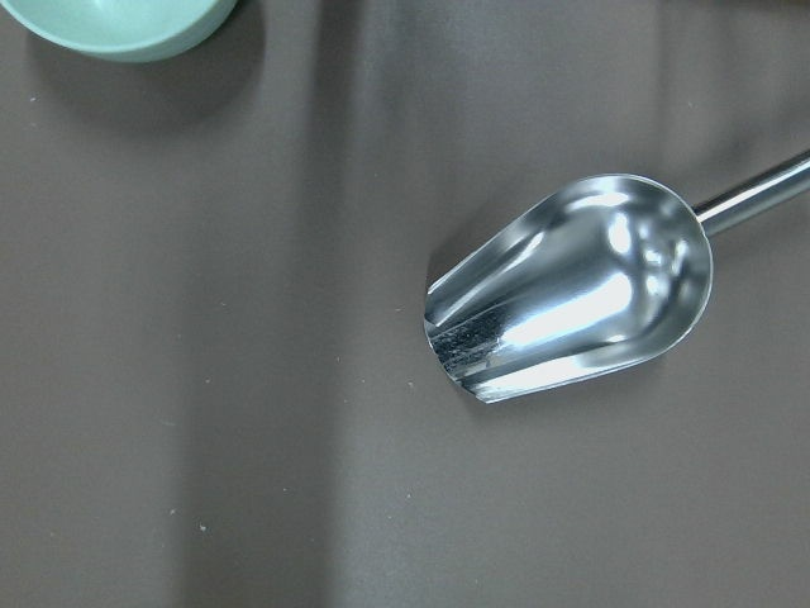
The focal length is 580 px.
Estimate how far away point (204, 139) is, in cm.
33.1
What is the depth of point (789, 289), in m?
0.330
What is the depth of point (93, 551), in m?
0.330
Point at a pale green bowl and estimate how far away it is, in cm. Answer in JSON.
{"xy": [117, 31], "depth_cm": 32.4}
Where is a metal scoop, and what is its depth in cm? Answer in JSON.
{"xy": [595, 281], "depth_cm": 30.4}
